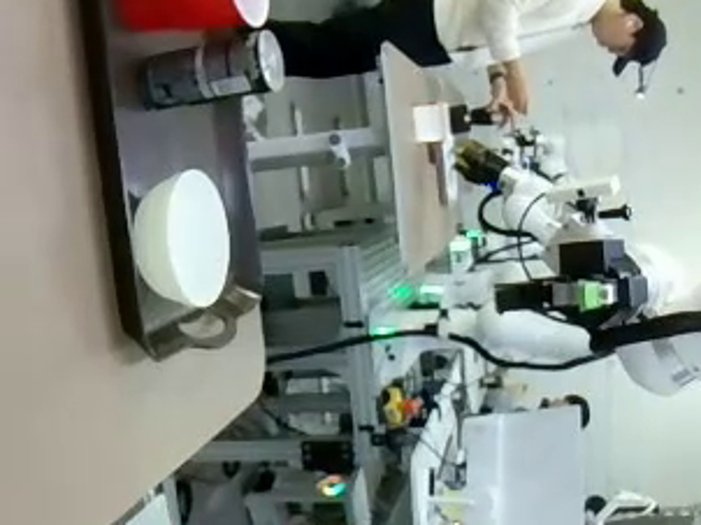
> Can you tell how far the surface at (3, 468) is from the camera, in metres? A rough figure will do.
Approximately 0.50 metres.
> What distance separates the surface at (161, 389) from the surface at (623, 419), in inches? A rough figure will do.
Close to 164 inches.
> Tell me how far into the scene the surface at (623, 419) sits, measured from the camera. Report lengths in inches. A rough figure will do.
The depth is 176 inches.
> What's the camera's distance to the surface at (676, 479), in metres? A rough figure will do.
About 4.55 metres.
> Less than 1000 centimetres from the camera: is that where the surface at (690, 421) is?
Yes
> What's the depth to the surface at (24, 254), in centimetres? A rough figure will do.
About 55 centimetres from the camera.
